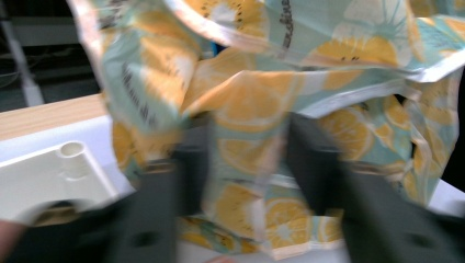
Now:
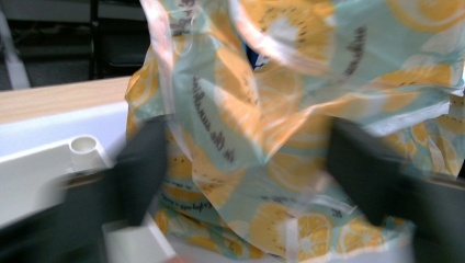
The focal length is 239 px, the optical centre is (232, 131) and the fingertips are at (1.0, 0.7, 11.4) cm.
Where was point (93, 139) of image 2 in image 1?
[81, 144]
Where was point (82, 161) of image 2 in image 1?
[74, 165]
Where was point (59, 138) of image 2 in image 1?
[51, 146]
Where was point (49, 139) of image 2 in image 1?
[43, 148]
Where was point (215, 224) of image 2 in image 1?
[205, 220]
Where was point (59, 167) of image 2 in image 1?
[51, 171]
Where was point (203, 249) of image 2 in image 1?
[195, 245]
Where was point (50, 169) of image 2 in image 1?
[43, 173]
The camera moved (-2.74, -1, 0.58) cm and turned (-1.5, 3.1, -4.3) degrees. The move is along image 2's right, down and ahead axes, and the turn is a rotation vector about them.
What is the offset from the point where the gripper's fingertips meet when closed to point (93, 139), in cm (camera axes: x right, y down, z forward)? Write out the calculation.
In image 1: (81, 144)
Lens distortion: small
Without the rotation = (81, 144) rotated by (1.5, -3.1, 4.3) degrees = (62, 126)
Parallax in x = 62 - 93 = -31 px
Pixels from centre = 62 - 232 = -170 px
Depth = (focal length · move right - pixels from centre · move ahead) / parallax = (239 · (-2.74) - (-170) · 0.58) / (-31) = (-654.86 - (-98.6)) / (-31) = -556.26 / (-31) = 17.9 cm
Right of the camera = (x - centre x) · depth / focal length = (93 - 232) · 17.9 / 239 = -10.4 cm
Down from the camera = (y - centre y) · depth / focal length = (139 - 131) · 17.9 / 239 = 0.6 cm
Offset = (right, down, depth) - fingertips = (-10.4, 0.6, 17.9) - (1.0, 0.7, 11.4) = (-11.4, -0.1, 6.5) cm
Would the fingertips close on that exact spot? no
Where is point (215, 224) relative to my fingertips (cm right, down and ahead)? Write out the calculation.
In image 1: (205, 220)
Lens distortion: small
Without the rotation = (205, 220) rotated by (1.5, -3.1, 4.3) degrees = (186, 211)
Parallax in x = 186 - 215 = -29 px
Pixels from centre = 186 - 232 = -46 px
Depth = (focal length · move right - pixels from centre · move ahead) / parallax = (239 · (-2.74) - (-46) · 0.58) / (-29) = (-654.86 - (-26.68)) / (-29) = -628.18 / (-29) = 21.7 cm
Right of the camera = (x - centre x) · depth / focal length = (215 - 232) · 21.7 / 239 = -1.5 cm
Down from the camera = (y - centre y) · depth / focal length = (224 - 131) · 21.7 / 239 = 8.4 cm
Offset = (right, down, depth) - fingertips = (-1.5, 8.4, 21.7) - (1.0, 0.7, 11.4) = (-2.5, 7.7, 10.3) cm
Would the fingertips close on that exact spot? no
